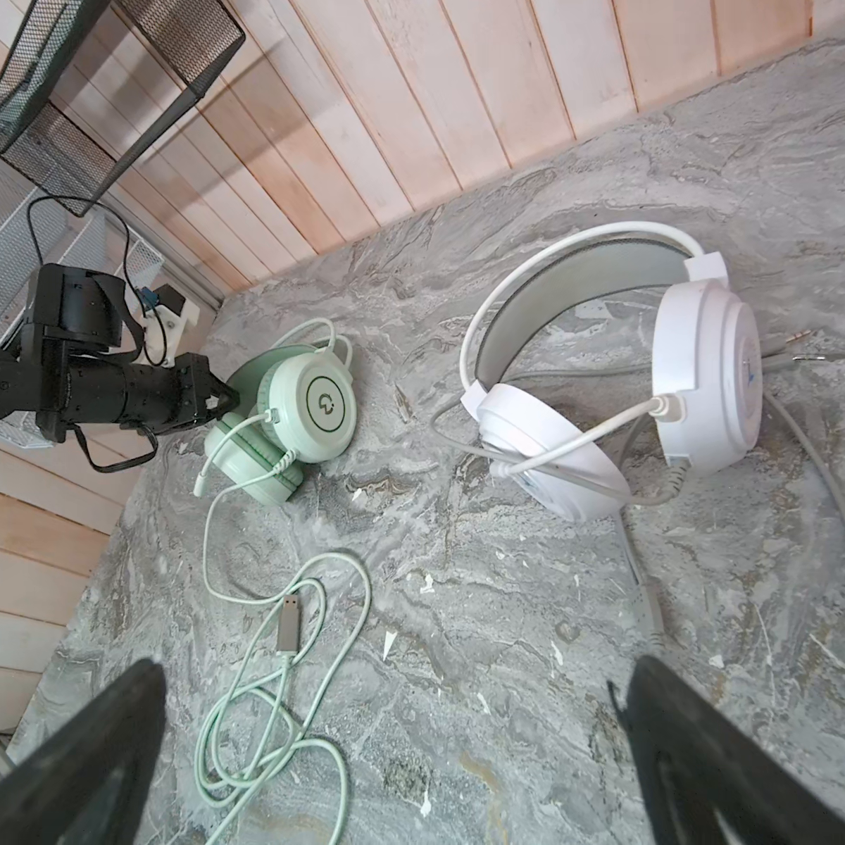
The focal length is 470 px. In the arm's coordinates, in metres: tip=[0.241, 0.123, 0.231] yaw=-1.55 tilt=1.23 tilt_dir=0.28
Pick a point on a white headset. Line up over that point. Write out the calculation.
White headset: pixel (704, 403)
Going straight down, the gripper lands at: (646, 760)
Error right in the picture ≈ 0.082 m
Error up in the picture ≈ 0.119 m
Picture right, in the arm's axes = (cos(yaw), sin(yaw)) = (cos(-1.55), sin(-1.55)) = (0.021, -1.000)
Picture up, in the arm's axes = (-sin(yaw), cos(yaw)) = (1.000, 0.021)
Move = error right × picture right + error up × picture up = 0.082 × (0.021, -1.000) + 0.119 × (1.000, 0.021) = (0.121, -0.080) m
New position = tip + move = (0.241, 0.123) + (0.121, -0.080) = (0.362, 0.043) m
Distance to move = √(0.121² + (-0.080)²) = 0.145 m
Lined up to begin with (within 0.02 m)? 0.145 ≥ 0.02, so no
